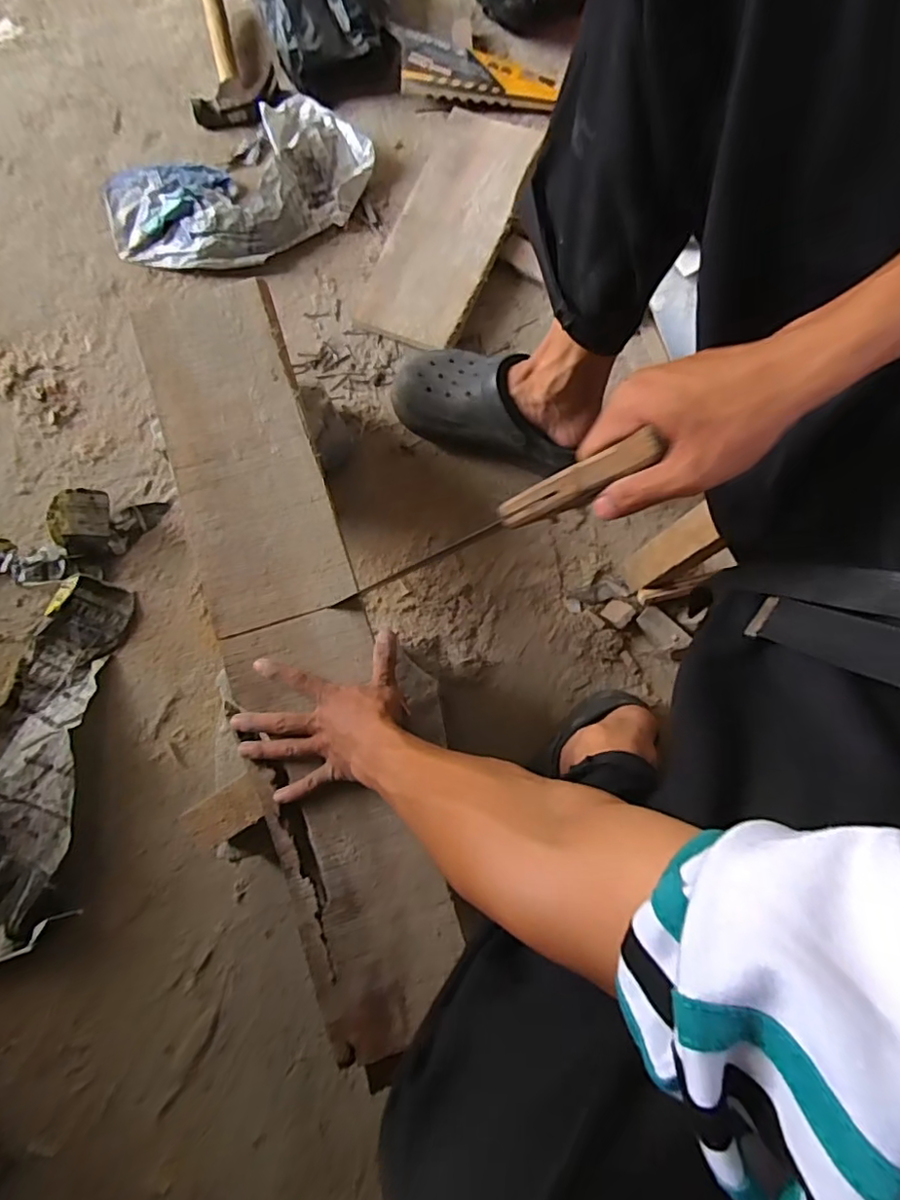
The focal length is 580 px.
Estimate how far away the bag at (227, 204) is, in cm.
78.2
